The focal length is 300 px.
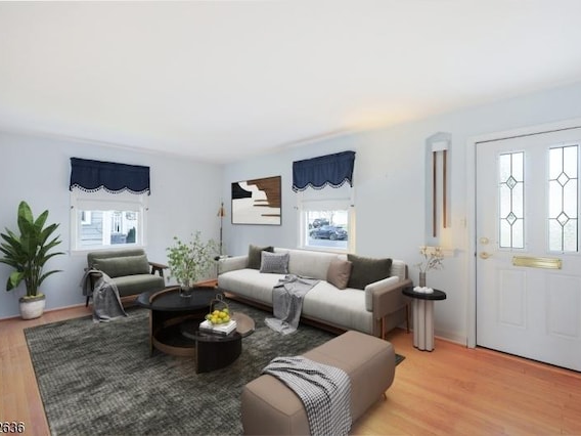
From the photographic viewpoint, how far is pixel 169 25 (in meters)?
1.89

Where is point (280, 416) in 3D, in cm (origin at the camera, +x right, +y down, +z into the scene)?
(-5, 100, 153)

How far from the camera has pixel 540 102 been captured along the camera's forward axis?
2787mm

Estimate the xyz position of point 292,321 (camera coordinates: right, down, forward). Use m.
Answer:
(0.02, 1.26, 3.69)

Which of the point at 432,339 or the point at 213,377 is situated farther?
the point at 432,339

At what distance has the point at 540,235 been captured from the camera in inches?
110

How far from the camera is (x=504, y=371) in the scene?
2658mm

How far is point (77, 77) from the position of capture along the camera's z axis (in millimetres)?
2581

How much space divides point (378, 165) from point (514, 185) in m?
1.51

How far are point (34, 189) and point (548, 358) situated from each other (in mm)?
6467

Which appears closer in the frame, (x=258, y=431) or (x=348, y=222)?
(x=258, y=431)

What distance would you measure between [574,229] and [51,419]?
433 cm

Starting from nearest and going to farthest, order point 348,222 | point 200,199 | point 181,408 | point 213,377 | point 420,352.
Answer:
point 181,408 < point 213,377 < point 420,352 < point 348,222 < point 200,199

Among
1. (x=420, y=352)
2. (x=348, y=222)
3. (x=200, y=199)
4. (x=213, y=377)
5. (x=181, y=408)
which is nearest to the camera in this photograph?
(x=181, y=408)

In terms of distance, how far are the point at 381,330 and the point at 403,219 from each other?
1367mm

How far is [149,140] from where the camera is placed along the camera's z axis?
183 inches

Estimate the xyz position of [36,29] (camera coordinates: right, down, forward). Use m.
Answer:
(-1.61, -1.19, 1.95)

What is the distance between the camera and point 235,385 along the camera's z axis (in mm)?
2428

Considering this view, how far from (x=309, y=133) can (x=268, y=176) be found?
153 cm

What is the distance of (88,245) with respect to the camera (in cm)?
490

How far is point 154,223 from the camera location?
18.2ft

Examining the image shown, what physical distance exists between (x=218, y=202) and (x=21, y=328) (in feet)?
12.0

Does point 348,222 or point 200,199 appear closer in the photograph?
point 348,222
